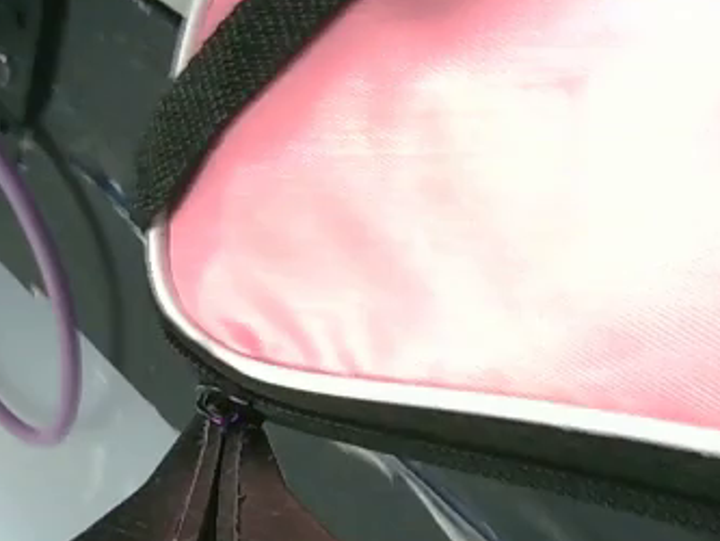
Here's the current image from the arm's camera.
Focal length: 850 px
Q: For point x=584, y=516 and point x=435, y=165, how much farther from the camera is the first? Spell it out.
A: seventy-one millimetres
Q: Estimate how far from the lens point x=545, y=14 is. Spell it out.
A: one hundred fourteen millimetres
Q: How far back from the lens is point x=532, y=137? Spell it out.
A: one hundred seventeen millimetres
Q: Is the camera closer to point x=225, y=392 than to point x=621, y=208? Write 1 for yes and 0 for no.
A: 0
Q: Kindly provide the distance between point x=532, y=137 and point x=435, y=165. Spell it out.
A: fourteen millimetres
